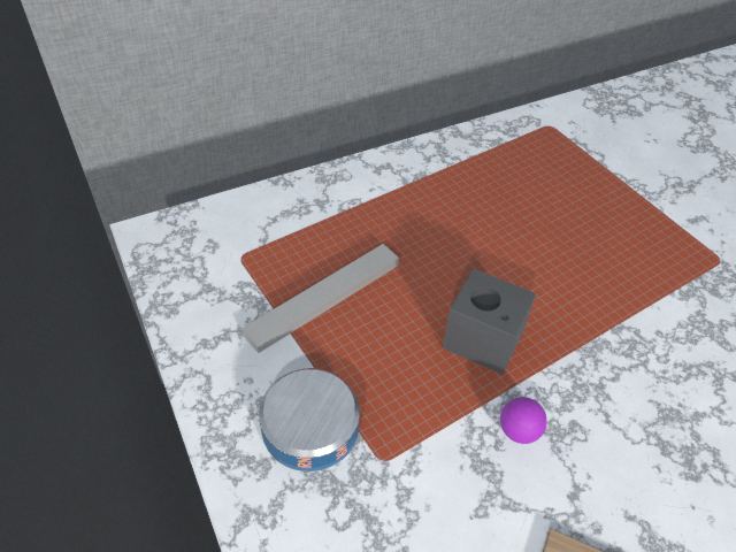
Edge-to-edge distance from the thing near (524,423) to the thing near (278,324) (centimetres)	19
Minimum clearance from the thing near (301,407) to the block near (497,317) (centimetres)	11
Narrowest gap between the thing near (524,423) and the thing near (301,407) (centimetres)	12
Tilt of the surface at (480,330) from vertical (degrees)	0
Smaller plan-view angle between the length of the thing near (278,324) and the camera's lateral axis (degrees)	40
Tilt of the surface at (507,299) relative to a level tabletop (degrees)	1
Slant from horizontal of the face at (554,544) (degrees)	1
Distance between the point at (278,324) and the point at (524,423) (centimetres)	25
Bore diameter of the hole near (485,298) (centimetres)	3
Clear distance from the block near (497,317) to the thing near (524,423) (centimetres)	4
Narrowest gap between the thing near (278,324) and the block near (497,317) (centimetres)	9
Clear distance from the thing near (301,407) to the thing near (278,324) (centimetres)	5
